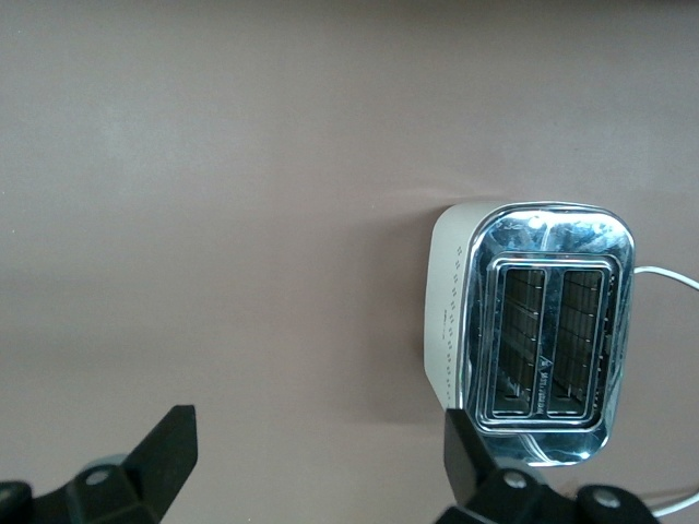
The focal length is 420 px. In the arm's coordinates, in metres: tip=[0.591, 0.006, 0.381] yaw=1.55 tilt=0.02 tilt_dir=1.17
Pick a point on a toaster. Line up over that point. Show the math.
Toaster: pixel (541, 333)
Where the gripper would land: (335, 272)
Offset right in the picture ≈ 0.189 m
Offset up in the picture ≈ -0.033 m
Picture right, in the arm's axes = (cos(yaw), sin(yaw)) = (cos(1.55), sin(1.55)) = (0.021, 1.000)
Picture up, in the arm's axes = (-sin(yaw), cos(yaw)) = (-1.000, 0.021)
Move = offset right × picture right + offset up × picture up = 0.189 × (0.021, 1.000) + (-0.033) × (-1.000, 0.021) = (0.037, 0.188) m
Target = tip + move = (0.591, 0.006) + (0.037, 0.188) = (0.628, 0.194) m
Length of the move = √(0.037² + 0.188²) = 0.192 m
Lined up before the move (within 0.02 m)? 0.192 ≥ 0.02, so no
